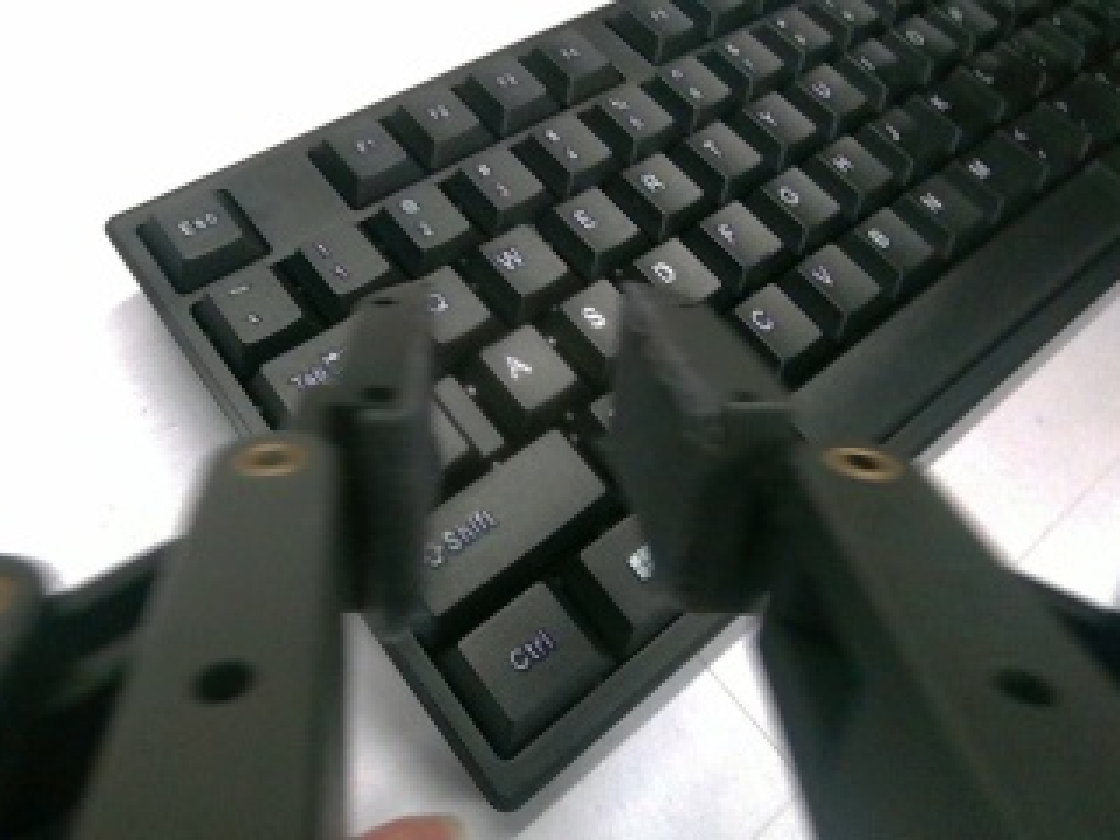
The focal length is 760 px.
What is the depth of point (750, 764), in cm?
12.5
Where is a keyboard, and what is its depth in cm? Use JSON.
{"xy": [887, 173], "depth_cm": 16.7}
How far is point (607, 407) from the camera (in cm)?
13.3
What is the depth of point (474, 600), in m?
0.117
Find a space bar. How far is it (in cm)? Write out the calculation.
Position in the image: (876, 386)
Edge pixels: (939, 278), (993, 346)
Apparent size = √((993 - 939)² + (346 - 278)²) = 87 px
Physical size ≈ 1.7 cm
Distance = focal length · physical size / apparent size = 760 · 1.7 / 87 = 14.9 cm
